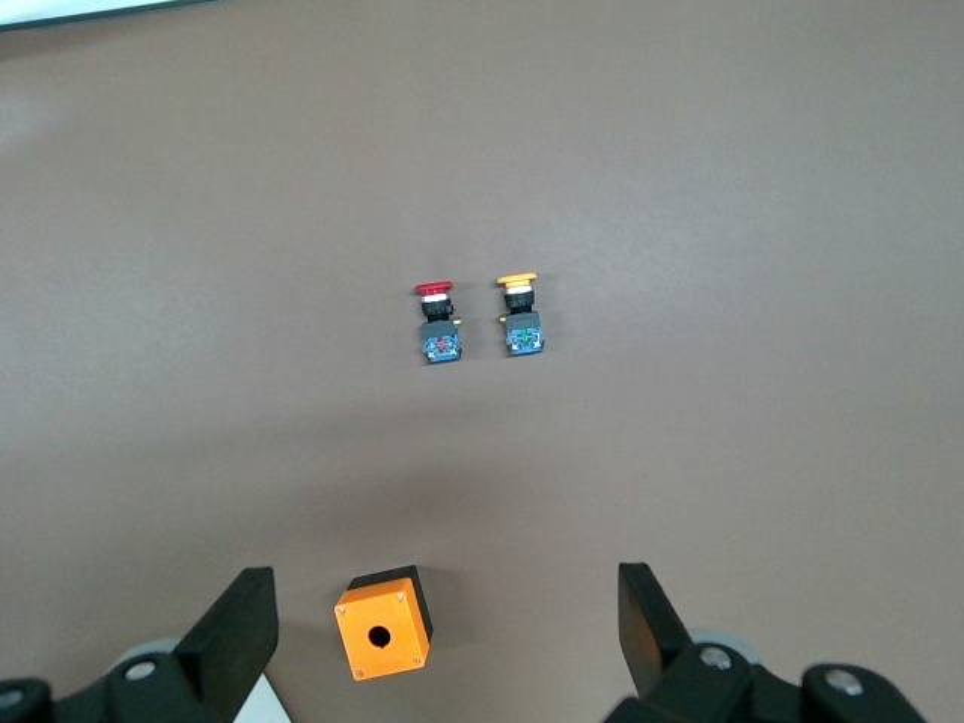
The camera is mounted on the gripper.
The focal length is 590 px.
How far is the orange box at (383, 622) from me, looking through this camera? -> 55.2 centimetres.
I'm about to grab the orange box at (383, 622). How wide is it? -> 8.1 centimetres.
